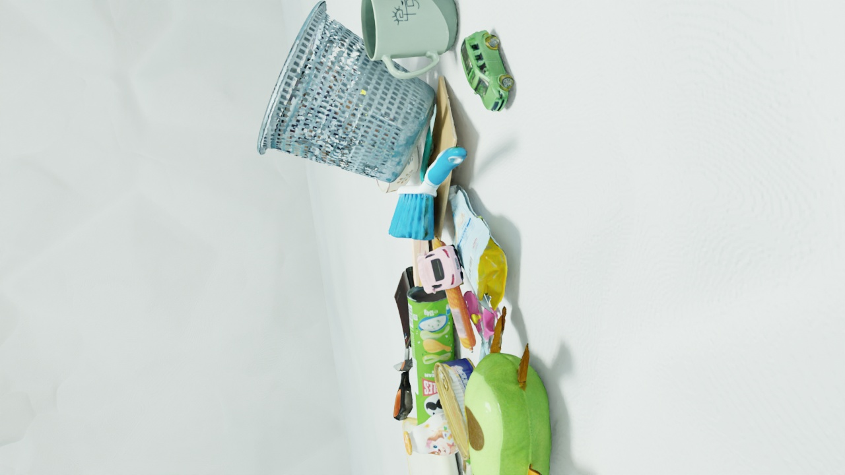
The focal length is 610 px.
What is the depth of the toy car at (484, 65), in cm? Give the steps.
Endpoints: (473, 33), (501, 110)
True size ≈ 8.7 cm
Apparent size = √((501 - 473)² + (110 - 33)²) = 82 px
Distance from the camera = focal length · true size / apparent size = 610 · 8.7 / 82 = 64.7 cm
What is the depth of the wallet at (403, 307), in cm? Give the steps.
Endpoints: (410, 267), (405, 347)
True size ≈ 15.6 cm
Apparent size = √((410 - 405)² + (347 - 267)²) = 80 px
Distance from the camera = focal length · true size / apparent size = 610 · 15.6 / 80 = 119.0 cm
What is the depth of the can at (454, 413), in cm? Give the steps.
Endpoints: (467, 358), (463, 459)
True size ≈ 14.5 cm
Apparent size = √((467 - 463)² + (459 - 358)²) = 101 px
Distance from the camera = focal length · true size / apparent size = 610 · 14.5 / 101 = 87.6 cm
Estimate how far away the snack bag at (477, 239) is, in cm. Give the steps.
Endpoints: (457, 185), (496, 308)
True size ≈ 16.2 cm
Apparent size = √((496 - 457)² + (308 - 185)²) = 129 px
Distance from the camera = focal length · true size / apparent size = 610 · 16.2 / 129 = 76.6 cm
